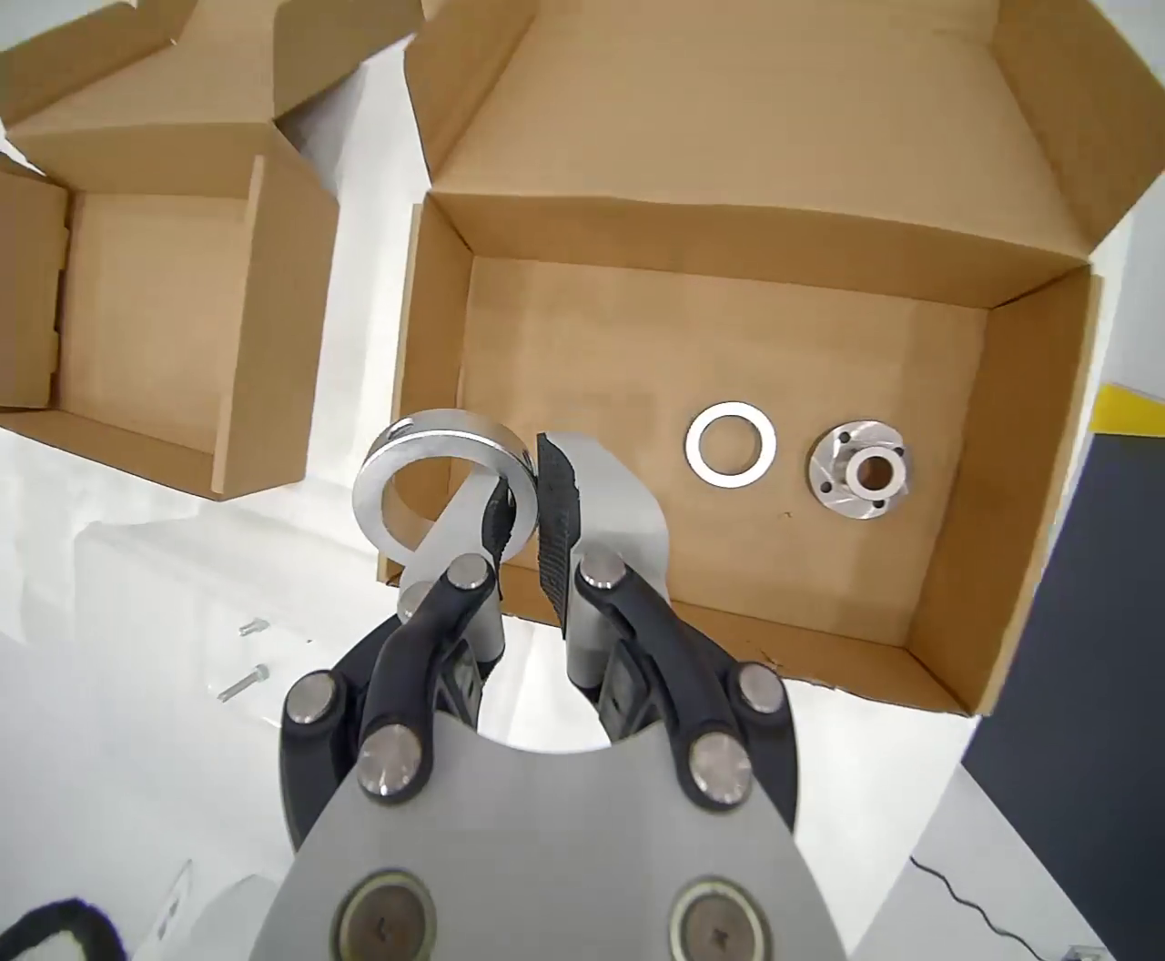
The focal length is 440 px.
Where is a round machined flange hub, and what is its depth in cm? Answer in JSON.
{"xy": [834, 474], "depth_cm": 24.6}
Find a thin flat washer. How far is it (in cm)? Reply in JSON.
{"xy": [693, 444], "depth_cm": 26.1}
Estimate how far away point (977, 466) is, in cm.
22.0
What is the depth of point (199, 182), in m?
0.315
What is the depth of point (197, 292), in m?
0.342
